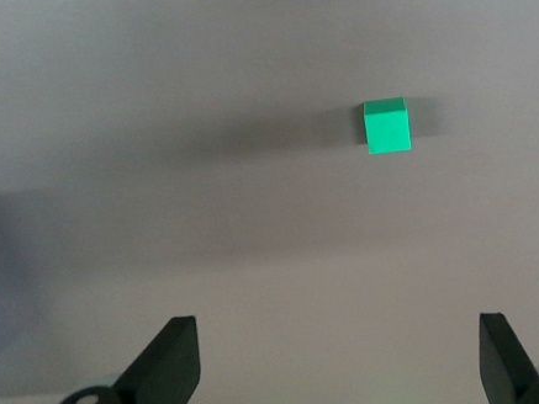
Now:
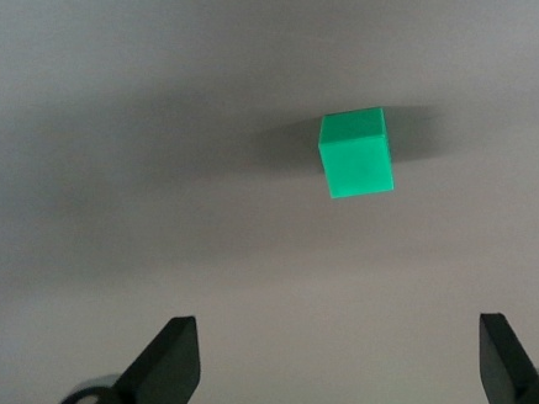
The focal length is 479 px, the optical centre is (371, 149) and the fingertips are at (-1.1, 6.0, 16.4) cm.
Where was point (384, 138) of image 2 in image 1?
[406, 113]
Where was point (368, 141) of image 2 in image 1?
[396, 114]
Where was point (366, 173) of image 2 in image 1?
[394, 137]
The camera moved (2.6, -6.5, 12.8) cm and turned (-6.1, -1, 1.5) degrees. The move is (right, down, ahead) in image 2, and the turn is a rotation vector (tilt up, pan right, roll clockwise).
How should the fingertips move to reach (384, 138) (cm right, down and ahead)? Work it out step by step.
Same point in image 1: (406, 113)
Lens distortion: small
Corrected for the turn = (406, 113) rotated by (6.1, 1, -1.5) degrees = (413, 60)
Parallax in y = 60 - 138 = -78 px
Pixels from centre = 60 - 149 = -89 px
Depth = (focal length · move down - pixels from centre · move ahead) / parallax = (479 · (-6.5) - (-89) · 12.8) / (-78) = (-3113.5 - (-1139.2)) / (-78) = -1974.3 / (-78) = 25.3 cm
Right of the camera = (x - centre x) · depth / focal length = (384 - 371) · 25.3 / 479 = 0.7 cm
Down from the camera = (y - centre y) · depth / focal length = (138 - 149) · 25.3 / 479 = -0.6 cm
From the fingertips = (right, down, depth) - fingertips = (0.7, -0.6, 25.3) - (-1.1, 6.0, 16.4) = (1.8, -6.6, 8.9) cm
Is that point where the fingertips would close? no
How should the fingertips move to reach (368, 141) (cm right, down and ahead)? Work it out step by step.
Same point in image 1: (396, 114)
Lens distortion: small
Corrected for the turn = (396, 114) rotated by (6.1, 1, -1.5) degrees = (403, 61)
Parallax in y = 61 - 141 = -80 px
Pixels from centre = 61 - 149 = -88 px
Depth = (focal length · move down - pixels from centre · move ahead) / parallax = (479 · (-6.5) - (-88) · 12.8) / (-80) = (-3113.5 - (-1126.4)) / (-80) = -1987.1 / (-80) = 24.8 cm
Right of the camera = (x - centre x) · depth / focal length = (368 - 371) · 24.8 / 479 = -0.2 cm
Down from the camera = (y - centre y) · depth / focal length = (141 - 149) · 24.8 / 479 = -0.4 cm
From the fingertips = (right, down, depth) - fingertips = (-0.2, -0.4, 24.8) - (-1.1, 6.0, 16.4) = (0.9, -6.4, 8.4) cm
Is that point where the fingertips would close? no
